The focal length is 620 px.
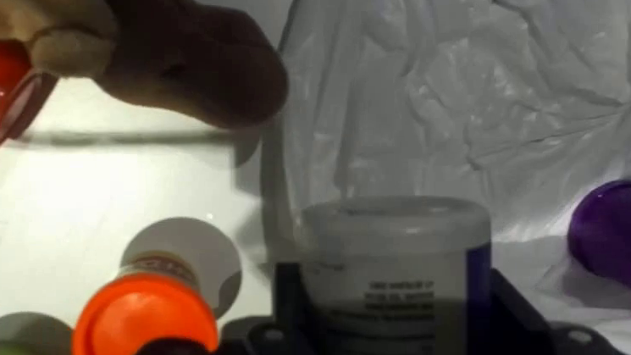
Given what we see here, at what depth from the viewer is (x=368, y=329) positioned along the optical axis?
0.13 meters

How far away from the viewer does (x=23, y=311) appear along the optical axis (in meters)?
0.26

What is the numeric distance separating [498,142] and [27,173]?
0.649 ft

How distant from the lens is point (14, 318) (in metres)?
0.26

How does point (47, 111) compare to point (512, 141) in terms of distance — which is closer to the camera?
point (47, 111)

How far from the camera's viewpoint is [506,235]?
28.5 centimetres

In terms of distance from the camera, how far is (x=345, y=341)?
0.445ft

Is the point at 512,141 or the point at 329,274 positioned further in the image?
the point at 512,141

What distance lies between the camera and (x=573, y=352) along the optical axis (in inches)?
4.73

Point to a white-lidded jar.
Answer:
(391,284)

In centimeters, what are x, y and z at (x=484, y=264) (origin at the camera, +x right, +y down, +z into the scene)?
(3.7, 2.0, 14.0)

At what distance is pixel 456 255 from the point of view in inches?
5.26

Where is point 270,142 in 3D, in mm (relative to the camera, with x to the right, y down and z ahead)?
(-19, -14, 262)

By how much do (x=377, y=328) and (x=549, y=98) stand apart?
17.8 cm

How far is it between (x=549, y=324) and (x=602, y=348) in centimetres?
1.2

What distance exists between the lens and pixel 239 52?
20.5 centimetres

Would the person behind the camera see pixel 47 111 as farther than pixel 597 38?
No

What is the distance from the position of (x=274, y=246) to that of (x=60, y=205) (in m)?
0.09
